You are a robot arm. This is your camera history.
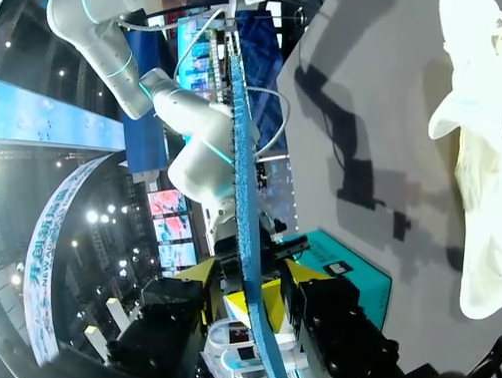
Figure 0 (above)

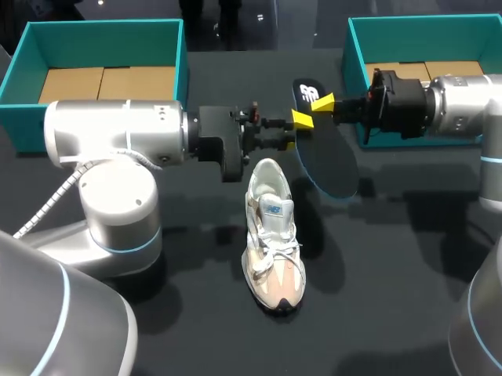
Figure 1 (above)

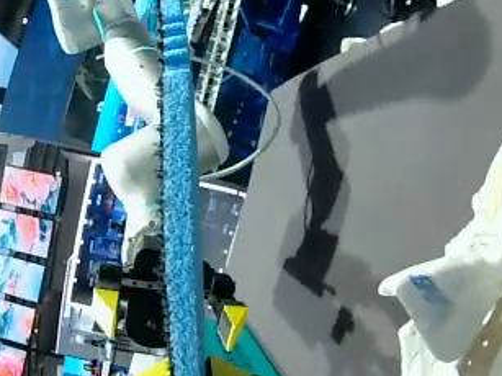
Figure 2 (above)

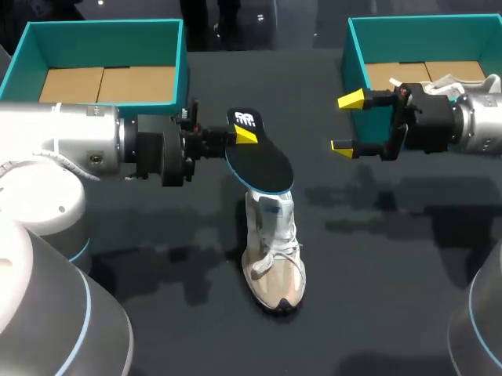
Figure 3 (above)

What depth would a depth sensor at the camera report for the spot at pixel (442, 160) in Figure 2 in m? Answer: 0.35 meters
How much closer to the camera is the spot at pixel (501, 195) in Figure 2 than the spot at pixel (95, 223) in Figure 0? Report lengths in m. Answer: 4.27 meters
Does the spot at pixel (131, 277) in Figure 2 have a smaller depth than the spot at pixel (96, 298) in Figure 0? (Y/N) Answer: Y
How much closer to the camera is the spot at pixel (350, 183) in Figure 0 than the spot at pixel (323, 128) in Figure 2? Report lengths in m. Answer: 0.21 meters
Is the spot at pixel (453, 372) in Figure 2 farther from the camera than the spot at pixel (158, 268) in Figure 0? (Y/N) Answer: N
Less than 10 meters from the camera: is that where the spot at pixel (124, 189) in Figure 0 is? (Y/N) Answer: Y
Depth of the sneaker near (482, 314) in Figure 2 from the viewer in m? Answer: 0.16 meters
